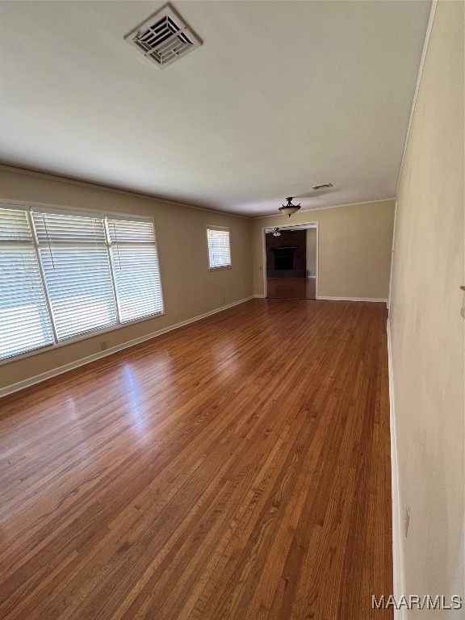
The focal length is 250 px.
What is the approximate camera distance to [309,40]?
4.34 ft

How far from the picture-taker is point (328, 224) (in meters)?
6.58

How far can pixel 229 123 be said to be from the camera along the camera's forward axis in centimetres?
211

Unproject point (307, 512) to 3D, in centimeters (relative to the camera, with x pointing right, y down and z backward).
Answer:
(43, 115, -141)

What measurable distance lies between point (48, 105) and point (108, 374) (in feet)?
9.33

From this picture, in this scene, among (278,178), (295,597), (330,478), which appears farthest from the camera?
(278,178)

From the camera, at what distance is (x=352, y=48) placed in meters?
1.40

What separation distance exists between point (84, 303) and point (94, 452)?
2.33m

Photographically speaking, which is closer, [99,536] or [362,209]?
[99,536]

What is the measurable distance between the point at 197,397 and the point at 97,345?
7.06ft

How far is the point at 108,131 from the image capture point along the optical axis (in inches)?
84.2

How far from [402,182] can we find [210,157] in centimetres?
250

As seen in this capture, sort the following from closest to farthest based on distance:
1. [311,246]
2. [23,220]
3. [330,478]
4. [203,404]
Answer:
[330,478] < [203,404] < [23,220] < [311,246]

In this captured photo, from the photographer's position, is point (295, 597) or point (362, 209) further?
point (362, 209)

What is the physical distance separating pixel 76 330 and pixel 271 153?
350cm

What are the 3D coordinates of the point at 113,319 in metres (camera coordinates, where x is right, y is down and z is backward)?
(-1.97, 0.15, -4.07)

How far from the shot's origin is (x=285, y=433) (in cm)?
204

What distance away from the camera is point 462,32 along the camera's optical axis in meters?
0.64

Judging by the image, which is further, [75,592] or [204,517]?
[204,517]

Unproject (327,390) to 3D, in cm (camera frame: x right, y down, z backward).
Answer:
(101, 85, -262)

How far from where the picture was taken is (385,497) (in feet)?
4.82

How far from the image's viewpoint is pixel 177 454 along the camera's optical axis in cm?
188

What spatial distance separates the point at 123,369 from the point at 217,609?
2.89 metres
